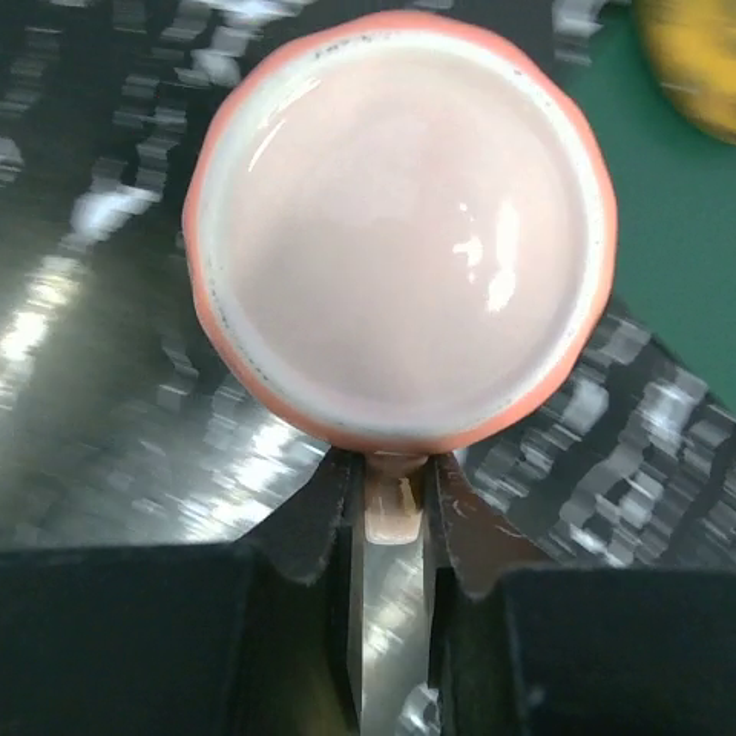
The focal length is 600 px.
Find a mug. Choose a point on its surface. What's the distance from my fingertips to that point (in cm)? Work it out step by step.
Where the fingertips would meet: at (399, 451), depth ≈ 14.9 cm
Mug: at (399, 213), depth ≈ 9.9 cm
Ahead = object depth − fingertip depth = 9.9 − 14.9 = -5.0 cm
Right of the fingertips ≈ 0.1 cm
Down from the fingertips ≈ -4.6 cm
Distance = √(ahead² + right² + down²) = √((-5.0)² + 0.1² + (-4.6)²) = 6.8 cm
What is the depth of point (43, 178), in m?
0.211
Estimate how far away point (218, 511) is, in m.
0.251
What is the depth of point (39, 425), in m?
0.222
